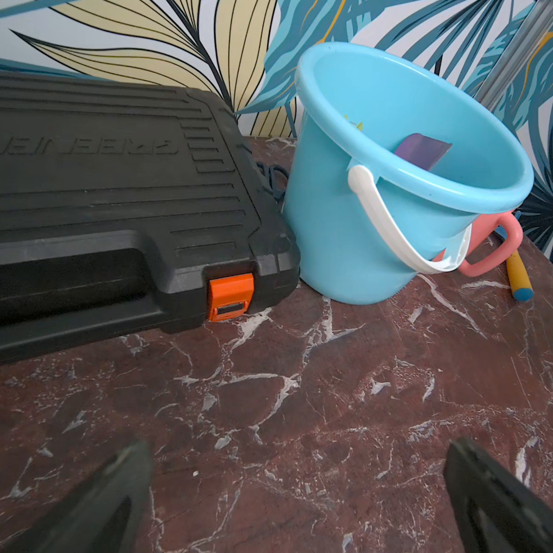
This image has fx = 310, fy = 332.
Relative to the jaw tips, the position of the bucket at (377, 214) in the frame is higher.
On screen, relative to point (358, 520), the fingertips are higher.
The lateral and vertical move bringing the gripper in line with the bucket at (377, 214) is 54 millimetres right and 28 millimetres up.
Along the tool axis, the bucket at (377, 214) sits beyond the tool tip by 142 millimetres.
